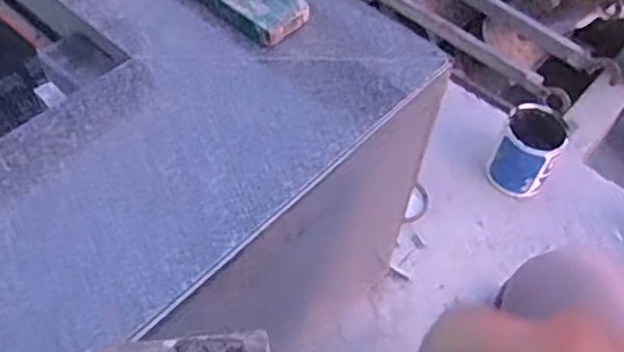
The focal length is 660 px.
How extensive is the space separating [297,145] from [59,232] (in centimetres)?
20.6

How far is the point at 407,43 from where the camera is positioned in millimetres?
667

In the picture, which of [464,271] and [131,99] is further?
[464,271]

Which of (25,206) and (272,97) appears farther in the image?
(272,97)

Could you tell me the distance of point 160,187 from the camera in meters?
0.534

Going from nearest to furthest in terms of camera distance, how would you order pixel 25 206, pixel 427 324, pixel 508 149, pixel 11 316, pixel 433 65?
pixel 11 316
pixel 25 206
pixel 433 65
pixel 427 324
pixel 508 149

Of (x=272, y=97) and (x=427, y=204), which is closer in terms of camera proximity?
(x=272, y=97)

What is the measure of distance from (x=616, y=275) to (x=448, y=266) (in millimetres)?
569

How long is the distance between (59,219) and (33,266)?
0.139 ft

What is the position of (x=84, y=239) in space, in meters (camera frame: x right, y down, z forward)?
(-0.173, 0.048, 0.500)

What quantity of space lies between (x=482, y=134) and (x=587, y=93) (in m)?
1.086

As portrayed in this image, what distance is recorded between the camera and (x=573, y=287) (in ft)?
1.544

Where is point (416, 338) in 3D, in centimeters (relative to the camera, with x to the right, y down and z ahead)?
(15.5, 24.0, 96.9)

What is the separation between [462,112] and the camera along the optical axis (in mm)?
1237

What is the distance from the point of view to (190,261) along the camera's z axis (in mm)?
495

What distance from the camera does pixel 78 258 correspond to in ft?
1.607

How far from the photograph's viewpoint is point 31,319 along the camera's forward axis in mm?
459

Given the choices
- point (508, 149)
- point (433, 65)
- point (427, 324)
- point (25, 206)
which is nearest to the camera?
point (25, 206)

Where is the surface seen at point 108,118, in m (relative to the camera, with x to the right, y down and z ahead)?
(-0.180, -0.051, 0.579)

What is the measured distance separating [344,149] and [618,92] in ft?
6.030

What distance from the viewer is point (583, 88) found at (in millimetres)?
2062

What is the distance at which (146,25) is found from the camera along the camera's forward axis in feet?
2.163

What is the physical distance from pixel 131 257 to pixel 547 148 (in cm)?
78.4
